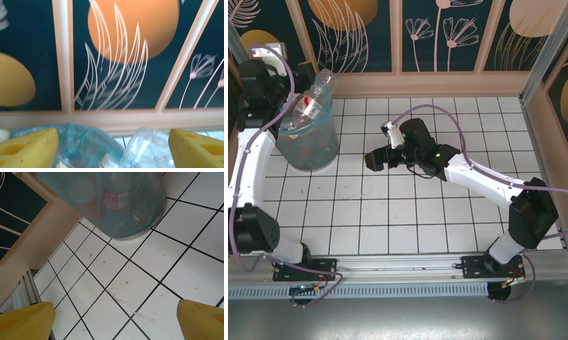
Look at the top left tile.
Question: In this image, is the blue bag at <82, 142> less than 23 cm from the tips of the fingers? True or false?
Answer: true

